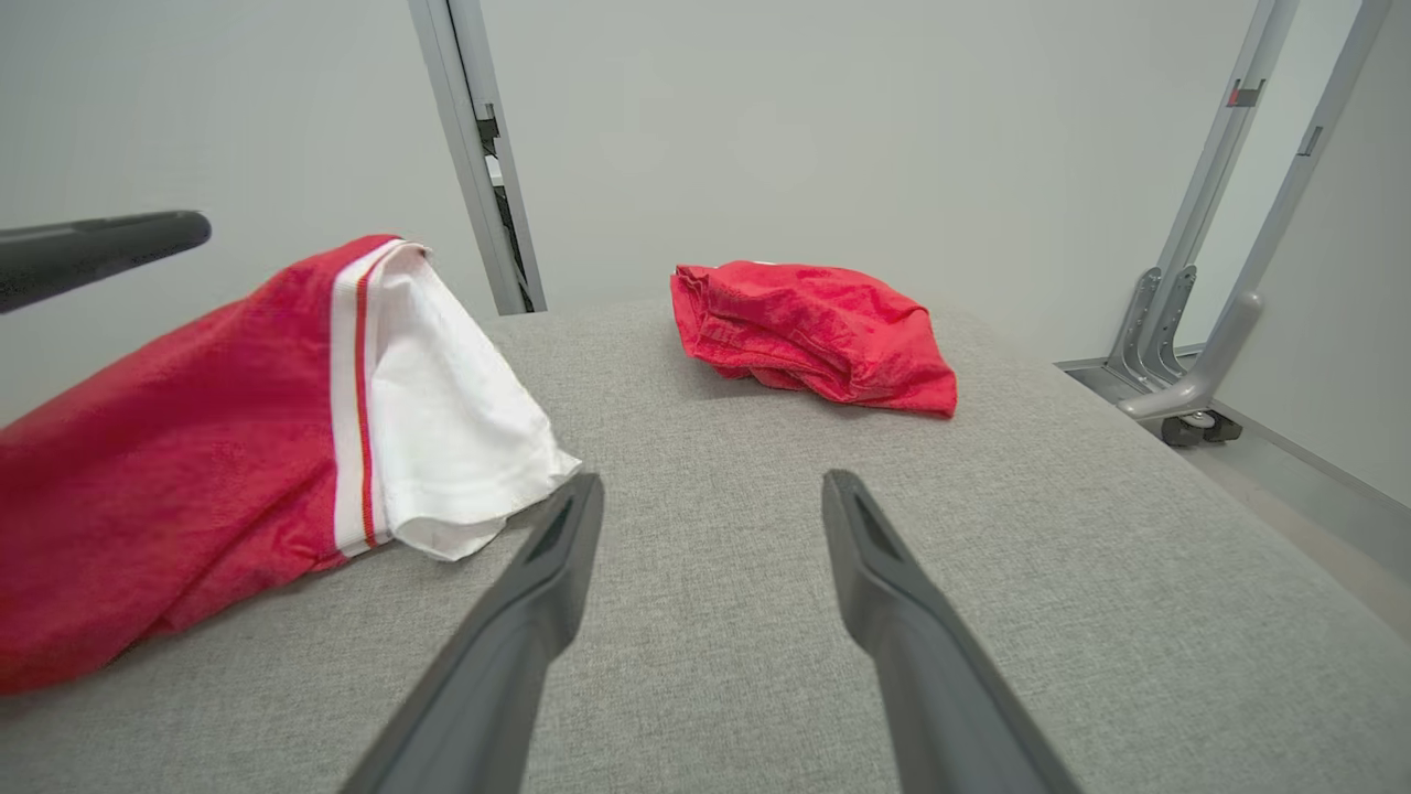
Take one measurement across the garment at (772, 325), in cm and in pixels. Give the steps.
Physical size: about 15.2 cm
Edges: (674, 312), (937, 349)
Size in pixels = sqrt((937 - 674)^2 + (349 - 312)^2) = 266 px
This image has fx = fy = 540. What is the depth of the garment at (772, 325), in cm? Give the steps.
Distance from the camera = focal length * physical size / size in pixels = 540 * 15.2 / 266 = 30.9 cm
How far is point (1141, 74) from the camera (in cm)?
69.5
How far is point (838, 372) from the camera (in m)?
0.29
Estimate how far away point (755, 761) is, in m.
0.17
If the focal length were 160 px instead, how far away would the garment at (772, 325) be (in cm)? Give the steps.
Distance from the camera = focal length * physical size / size in pixels = 160 * 15.2 / 266 = 9.1 cm
